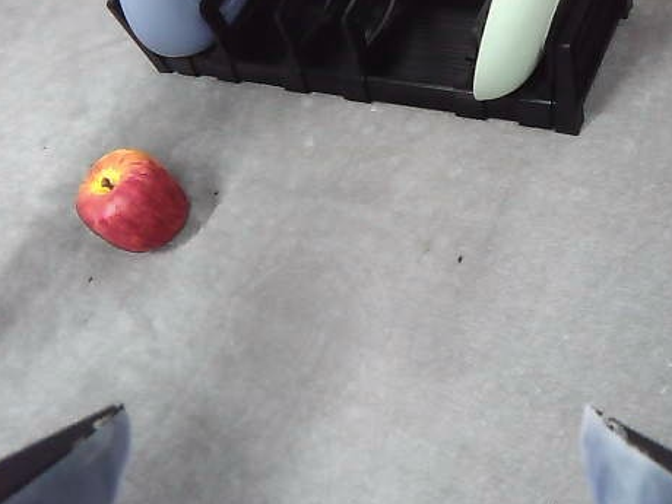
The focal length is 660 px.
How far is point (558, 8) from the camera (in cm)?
39.0
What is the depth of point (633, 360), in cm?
36.6
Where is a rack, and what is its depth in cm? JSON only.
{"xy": [377, 35], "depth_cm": 50.5}
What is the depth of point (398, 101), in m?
0.501
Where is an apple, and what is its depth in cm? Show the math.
Pixel: (130, 202)
Edges: (93, 165), (168, 240)
Size in the image = sqrt((168 - 93)^2 + (240 - 165)^2) = 106 px
True size ≈ 7.5 cm
Distance = focal length * true size / size in the image = 660 * 7.5 / 106 = 46.7 cm
